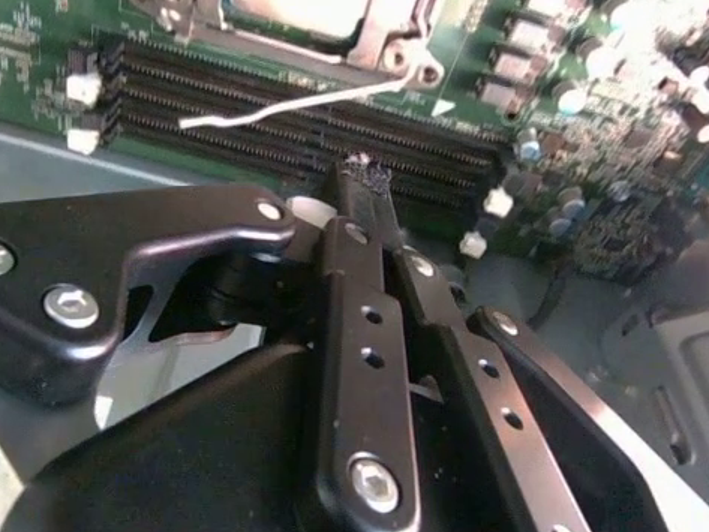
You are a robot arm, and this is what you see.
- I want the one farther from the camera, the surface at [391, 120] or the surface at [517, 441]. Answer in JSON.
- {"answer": "surface at [391, 120]"}
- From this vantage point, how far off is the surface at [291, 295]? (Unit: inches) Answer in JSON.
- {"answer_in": 4.4}
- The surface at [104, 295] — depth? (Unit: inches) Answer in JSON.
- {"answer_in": 2.9}
